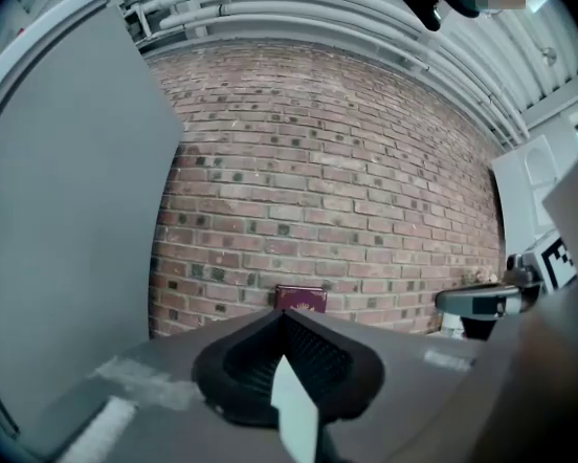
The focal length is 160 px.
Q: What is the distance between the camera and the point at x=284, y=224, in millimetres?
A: 528 millimetres.
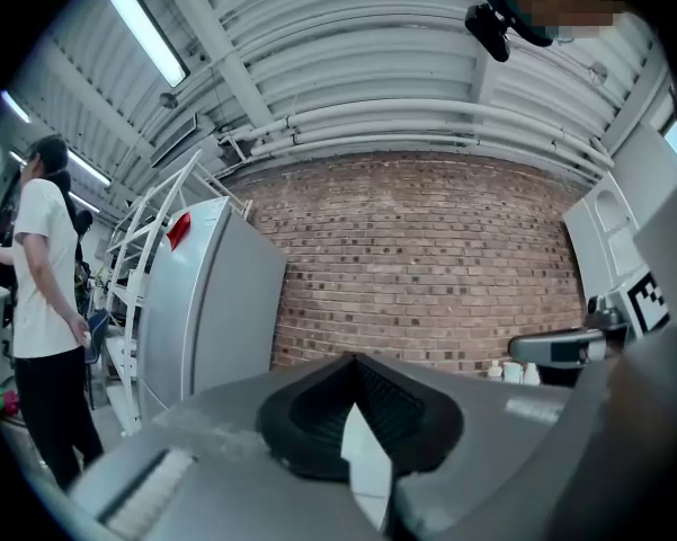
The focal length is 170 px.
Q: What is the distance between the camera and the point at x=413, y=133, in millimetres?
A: 1033 millimetres.
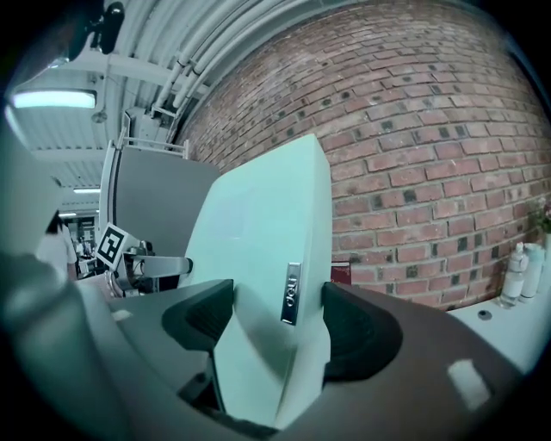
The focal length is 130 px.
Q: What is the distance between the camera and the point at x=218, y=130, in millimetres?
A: 798 millimetres.
